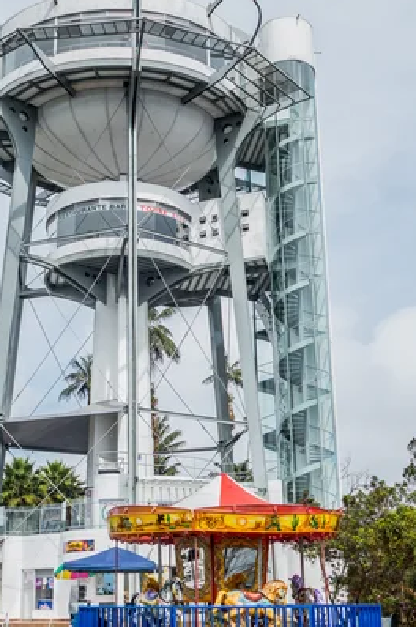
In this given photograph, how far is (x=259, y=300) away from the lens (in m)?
44.8

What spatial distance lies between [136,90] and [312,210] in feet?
34.4

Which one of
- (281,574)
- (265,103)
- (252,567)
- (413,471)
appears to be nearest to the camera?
(252,567)

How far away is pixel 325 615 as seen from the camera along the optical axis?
13717mm

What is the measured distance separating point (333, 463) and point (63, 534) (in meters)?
11.9

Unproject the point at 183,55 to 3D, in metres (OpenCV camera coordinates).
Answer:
(-1.01, -10.63, 36.10)

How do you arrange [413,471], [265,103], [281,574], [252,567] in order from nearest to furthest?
[252,567] → [413,471] → [281,574] → [265,103]

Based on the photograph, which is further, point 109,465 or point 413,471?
point 109,465

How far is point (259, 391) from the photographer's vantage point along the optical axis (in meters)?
39.8

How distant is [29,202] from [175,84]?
837 cm

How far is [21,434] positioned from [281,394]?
12027 mm

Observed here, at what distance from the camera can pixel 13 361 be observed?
126 feet

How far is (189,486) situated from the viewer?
3450 cm

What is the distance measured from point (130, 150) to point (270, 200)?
382 inches

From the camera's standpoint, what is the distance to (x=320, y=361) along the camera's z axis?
129 feet

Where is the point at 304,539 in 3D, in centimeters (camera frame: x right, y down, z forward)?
(201, 470, 1797)

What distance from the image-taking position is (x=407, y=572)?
19.9 metres

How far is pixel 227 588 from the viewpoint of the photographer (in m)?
17.2

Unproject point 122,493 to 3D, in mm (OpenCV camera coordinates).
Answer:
(-3428, 7206, 34394)

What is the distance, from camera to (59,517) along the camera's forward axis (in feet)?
119

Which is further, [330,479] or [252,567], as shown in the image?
[330,479]

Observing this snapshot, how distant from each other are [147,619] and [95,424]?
967 inches

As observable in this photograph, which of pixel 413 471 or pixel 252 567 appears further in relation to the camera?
pixel 413 471
